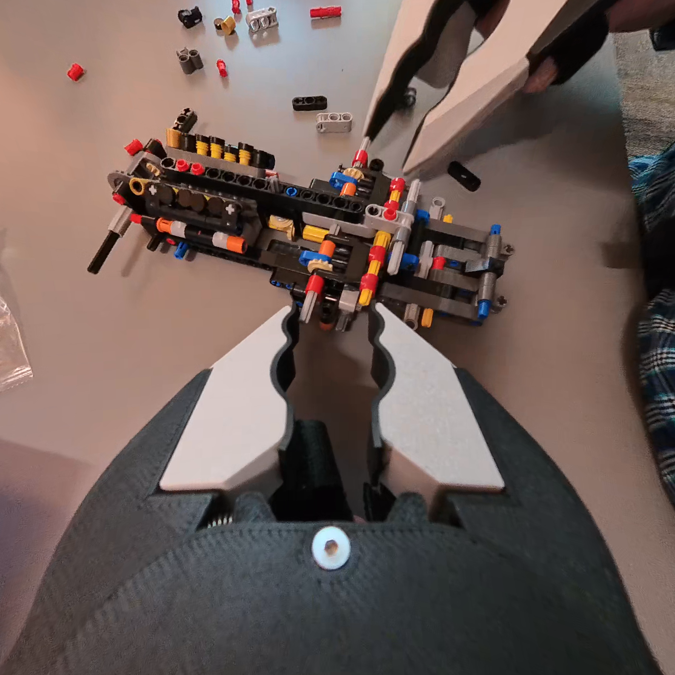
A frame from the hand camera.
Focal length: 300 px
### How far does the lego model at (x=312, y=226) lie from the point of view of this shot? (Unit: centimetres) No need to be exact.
Around 16 cm.

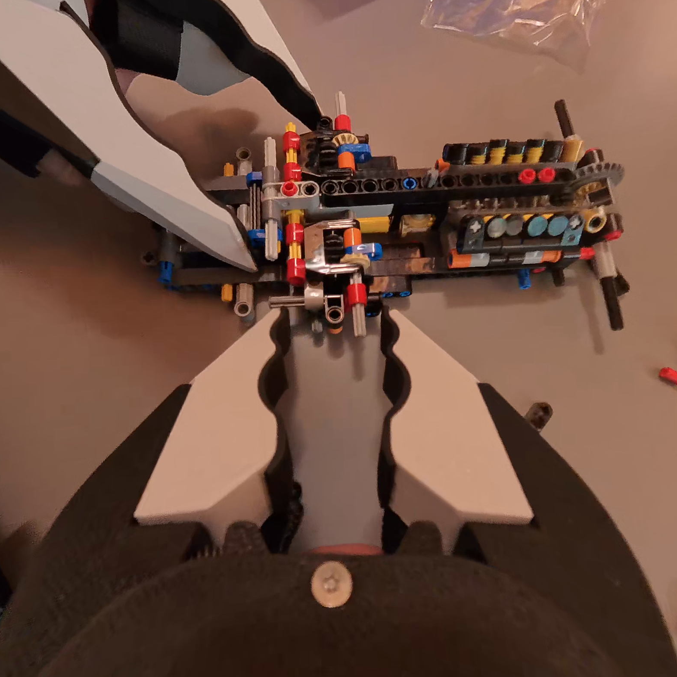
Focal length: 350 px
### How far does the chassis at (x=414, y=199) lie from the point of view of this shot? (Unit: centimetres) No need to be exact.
Around 14 cm.

